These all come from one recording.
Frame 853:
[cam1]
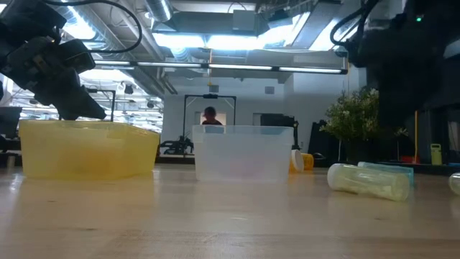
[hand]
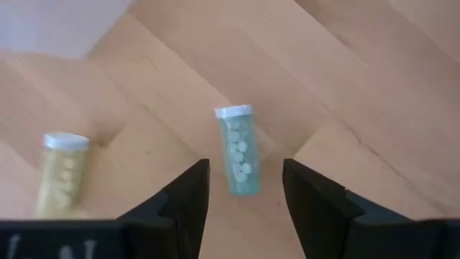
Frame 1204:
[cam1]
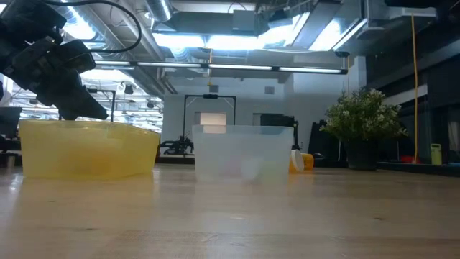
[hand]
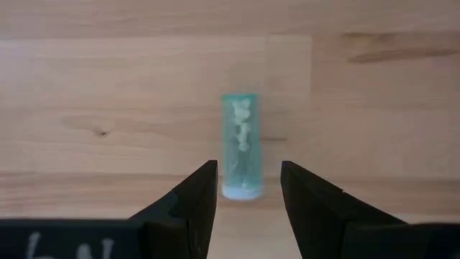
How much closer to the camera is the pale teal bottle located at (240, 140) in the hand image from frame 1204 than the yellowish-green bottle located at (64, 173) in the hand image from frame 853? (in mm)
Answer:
27
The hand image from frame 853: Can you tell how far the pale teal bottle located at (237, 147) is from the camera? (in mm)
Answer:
172
